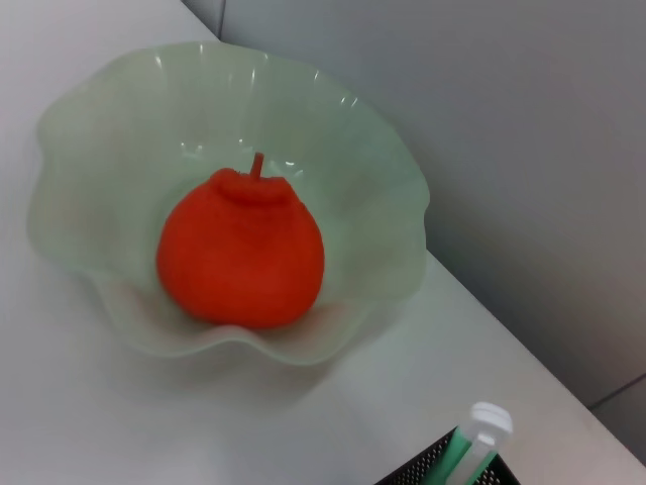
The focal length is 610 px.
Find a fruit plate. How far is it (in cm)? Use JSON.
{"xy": [174, 113], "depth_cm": 38.9}
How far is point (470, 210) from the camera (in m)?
0.398
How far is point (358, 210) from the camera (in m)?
0.389
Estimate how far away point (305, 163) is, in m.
0.417
